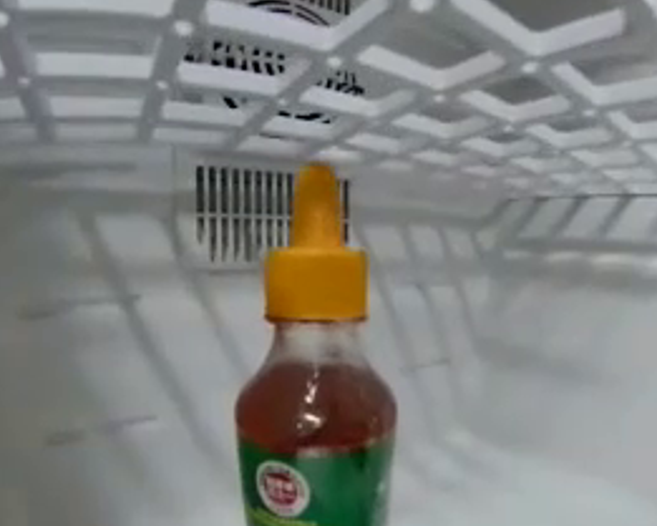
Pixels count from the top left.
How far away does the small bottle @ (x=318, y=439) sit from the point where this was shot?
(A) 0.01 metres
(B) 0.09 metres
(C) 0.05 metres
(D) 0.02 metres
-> B
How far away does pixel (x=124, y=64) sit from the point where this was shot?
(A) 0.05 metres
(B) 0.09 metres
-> B
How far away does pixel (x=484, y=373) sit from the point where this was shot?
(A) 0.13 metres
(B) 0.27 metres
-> B
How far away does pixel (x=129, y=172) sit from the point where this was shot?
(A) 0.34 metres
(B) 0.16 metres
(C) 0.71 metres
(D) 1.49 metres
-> B
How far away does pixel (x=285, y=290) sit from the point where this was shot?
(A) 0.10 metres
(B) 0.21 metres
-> A
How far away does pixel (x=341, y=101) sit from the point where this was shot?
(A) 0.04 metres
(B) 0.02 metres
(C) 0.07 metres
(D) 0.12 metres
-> D
